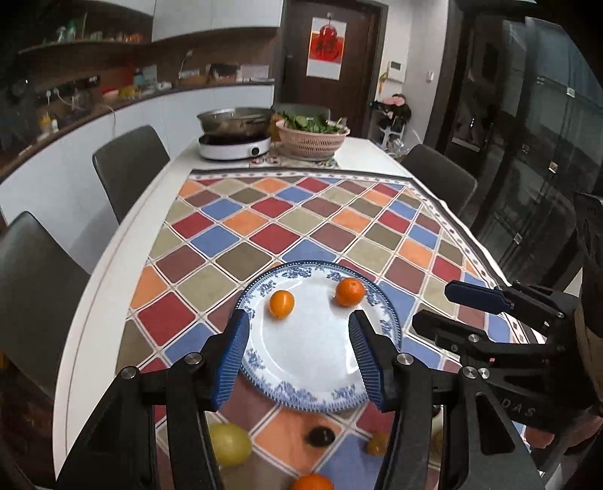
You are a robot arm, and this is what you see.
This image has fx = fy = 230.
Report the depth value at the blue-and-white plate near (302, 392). Roughly 21.5 centimetres.
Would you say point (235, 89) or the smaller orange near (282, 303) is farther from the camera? Point (235, 89).
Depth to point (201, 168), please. Roughly 62.2 centimetres.
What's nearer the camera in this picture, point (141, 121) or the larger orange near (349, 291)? The larger orange near (349, 291).
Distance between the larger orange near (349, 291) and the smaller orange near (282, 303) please Roughly 8.9 centimetres.
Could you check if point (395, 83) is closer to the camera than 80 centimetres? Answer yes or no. No.
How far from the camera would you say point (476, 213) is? Roughly 126.2 centimetres.
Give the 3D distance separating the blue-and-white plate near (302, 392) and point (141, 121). Roughly 163.6 centimetres.
